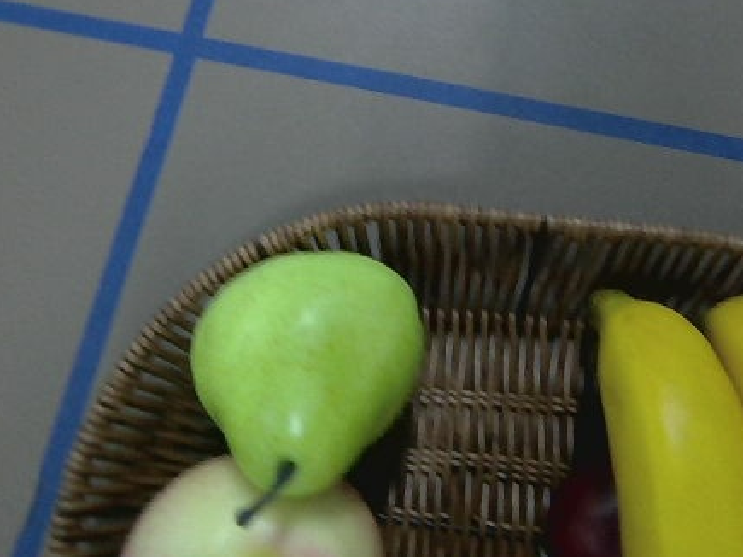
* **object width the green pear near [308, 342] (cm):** 7.0
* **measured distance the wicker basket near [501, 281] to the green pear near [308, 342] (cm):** 9.4
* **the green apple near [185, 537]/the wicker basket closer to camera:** green apple
